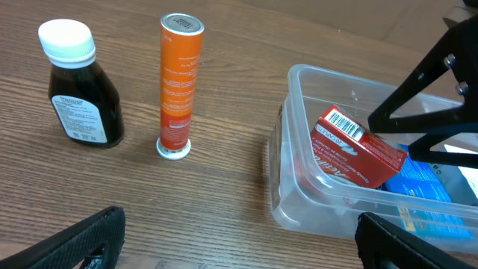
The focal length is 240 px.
Question: In the wrist camera image, what side-to-side and up-down translation aligns the tool tip with the dark brown bottle at column 84, row 96? Roughly is fine.
Answer: 118 mm to the left / 18 mm up

Question: fingertips to the red box at column 355, row 157 under 290 mm? Write 1 for yes and 0 for no.
Answer: 1

Question: my fingertips and the white cap at column 65, row 36: how far apart? Roughly is fine.
Answer: 162 mm

Question: Quick check: fingertips to the orange tube at column 181, row 27, along the approach axis, how far? Roughly is fine.
Answer: 94 mm

Question: Looking at the image, how far left or right of the fingertips is the orange tube at column 181, row 27? Roughly is fine.
Answer: 36 mm to the left

Question: What distance lies between the container at column 319, row 204 and the tips of the gripper? Roughly is fine.
Answer: 93 mm

Question: How far in front of the tool tip does the dark brown bottle at column 84, row 96 sit along the approach axis, ignoring sideways offset? Roughly is fine.
Answer: 106 mm

